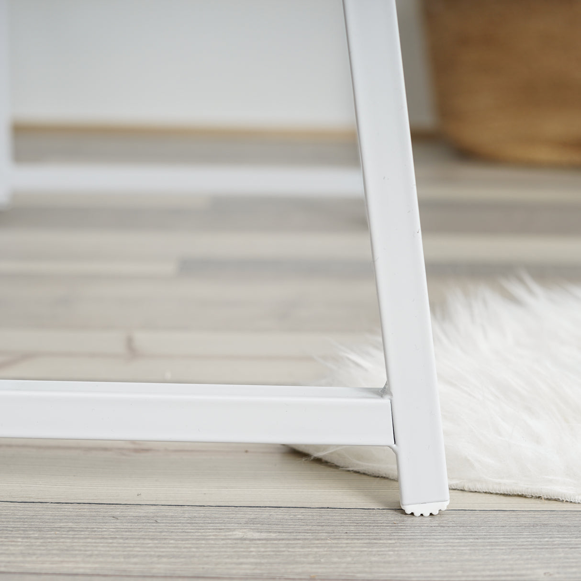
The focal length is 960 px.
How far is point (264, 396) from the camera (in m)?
0.508
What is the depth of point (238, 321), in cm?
72.0
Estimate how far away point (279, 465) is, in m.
0.552
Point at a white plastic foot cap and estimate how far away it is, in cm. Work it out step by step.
Pixel: (425, 508)
Edge pixels: (404, 510), (447, 505)
Size in the image = √((447 - 404)² + (510 - 505)²) = 43 px
Real size ≈ 2.3 cm
Depth = focal length × real size / size in the image = 960 × 2.3 / 43 = 51.3 cm
